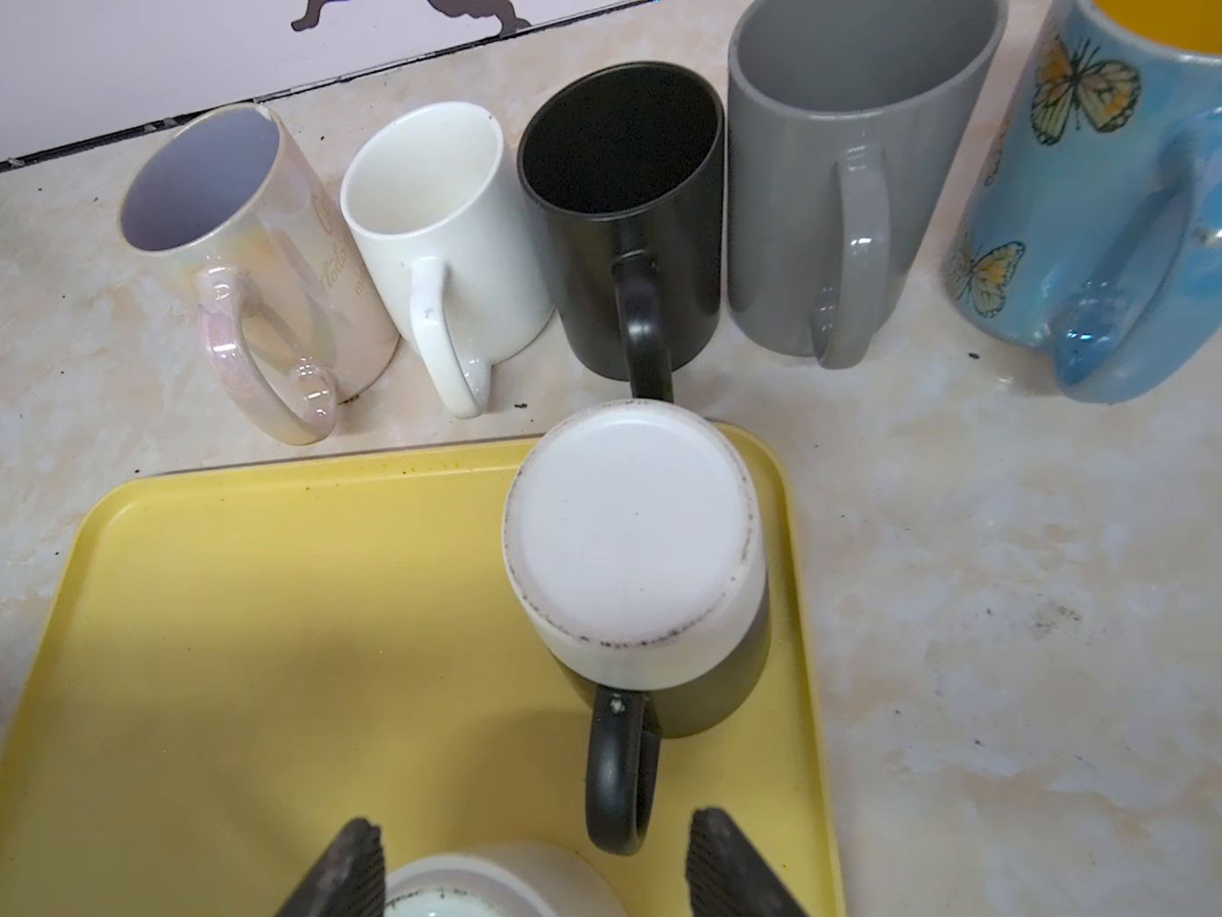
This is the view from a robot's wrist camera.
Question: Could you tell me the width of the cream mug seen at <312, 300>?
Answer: Approx. 8.0 cm

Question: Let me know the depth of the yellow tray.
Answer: Approx. 28.3 cm

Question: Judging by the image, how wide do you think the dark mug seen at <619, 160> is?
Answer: Approx. 7.4 cm

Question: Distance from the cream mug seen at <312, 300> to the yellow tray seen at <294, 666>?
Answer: Approx. 16.3 cm

